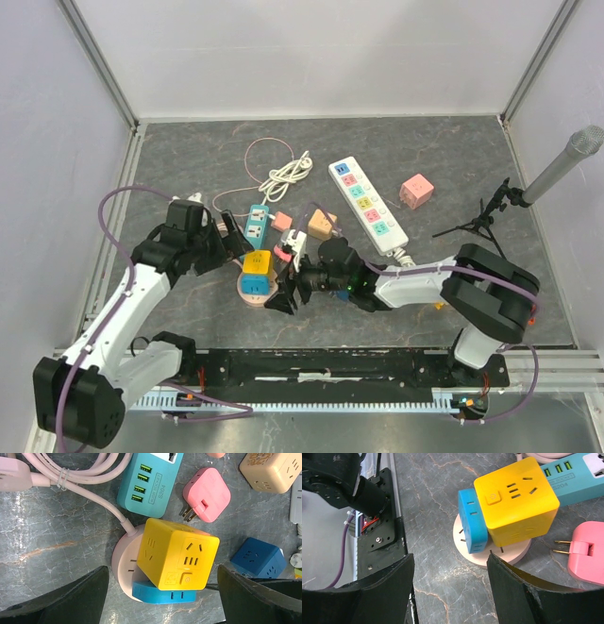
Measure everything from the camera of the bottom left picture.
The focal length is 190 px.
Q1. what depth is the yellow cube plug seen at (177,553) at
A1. 17.3 cm

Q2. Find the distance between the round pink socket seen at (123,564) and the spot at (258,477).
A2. 22.3 cm

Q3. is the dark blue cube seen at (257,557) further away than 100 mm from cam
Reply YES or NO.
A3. YES

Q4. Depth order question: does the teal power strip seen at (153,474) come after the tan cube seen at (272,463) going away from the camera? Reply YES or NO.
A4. NO

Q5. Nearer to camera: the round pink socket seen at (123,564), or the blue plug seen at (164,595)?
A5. The blue plug

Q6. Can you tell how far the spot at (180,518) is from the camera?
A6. 26.6 cm

